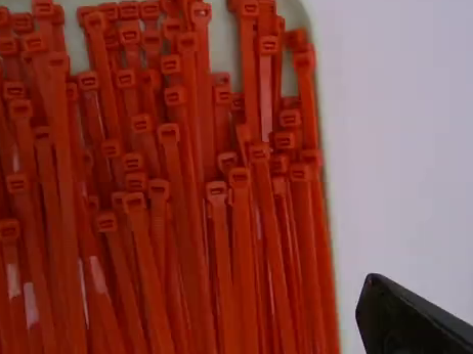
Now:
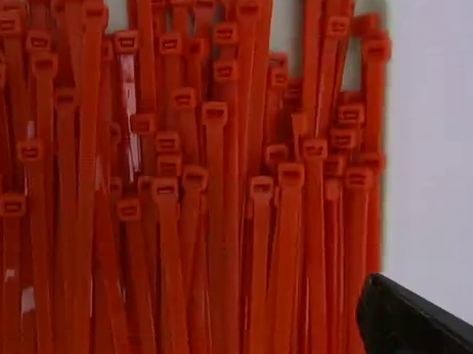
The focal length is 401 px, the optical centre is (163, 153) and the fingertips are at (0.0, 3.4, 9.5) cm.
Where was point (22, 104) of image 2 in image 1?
[6, 144]
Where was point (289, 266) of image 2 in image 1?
[248, 256]
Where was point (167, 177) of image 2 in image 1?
[135, 191]
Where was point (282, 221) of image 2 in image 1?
[237, 218]
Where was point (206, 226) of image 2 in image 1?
[173, 230]
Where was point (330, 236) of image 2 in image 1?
[283, 227]
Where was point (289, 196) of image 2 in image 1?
[240, 196]
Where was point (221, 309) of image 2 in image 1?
[195, 301]
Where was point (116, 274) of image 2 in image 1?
[102, 280]
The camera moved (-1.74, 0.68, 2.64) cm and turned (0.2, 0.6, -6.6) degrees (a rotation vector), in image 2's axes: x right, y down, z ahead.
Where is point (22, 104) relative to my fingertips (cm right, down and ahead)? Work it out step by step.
Same point in image 1: (6, 144)
Lens distortion: small
Corrected for the turn = (6, 144) rotated by (-0.2, -0.6, 6.6) degrees = (3, 127)
Parallax in y = 127 − 104 = 23 px
Pixels from centre = 127 − 153 = -26 px
Depth = (focal length × move down − pixels from centre × move ahead) / parallax = (401 × 0.68 − (-26) × 2.64) / 23 = (272.68 − (-68.64)) / 23 = 341.32 / 23 = 14.8 cm
Right of the camera = (x − centre x) × depth / focal length = (22 − 163) × 14.8 / 401 = -5.2 cm
Down from the camera = (y − centre y) × depth / focal length = (104 − 153) × 14.8 / 401 = -1.8 cm
From the fingertips = (right, down, depth) − fingertips = (-5.2, -1.8, 14.8) − (0.0, 3.4, 9.5) = (-5.2, -5.2, 5.3) cm
If I closed now, would that point be between the fingertips? no
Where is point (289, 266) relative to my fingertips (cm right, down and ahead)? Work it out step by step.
Same point in image 1: (248, 256)
Lens distortion: small
Corrected for the turn = (248, 256) rotated by (-0.2, -0.6, 6.6) degrees = (231, 266)
Parallax in x = 231 − 289 = -58 px
Pixels from centre = 231 − 163 = 68 px
Depth = (focal length × move right − pixels from centre × move ahead) / parallax = (401 × (-1.74) − 68 × 2.64) / (-58) = (-697.74 − 179.52) / (-58) = -877.26 / (-58) = 15.1 cm
Right of the camera = (x − centre x) × depth / focal length = (289 − 163) × 15.1 / 401 = 4.7 cm
Down from the camera = (y − centre y) × depth / focal length = (266 − 153) × 15.1 / 401 = 4.3 cm
From the fingertips = (right, down, depth) − fingertips = (4.7, 4.3, 15.1) − (0.0, 3.4, 9.5) = (4.7, 0.9, 5.6) cm
If I closed now, would that point be between the fingertips? no
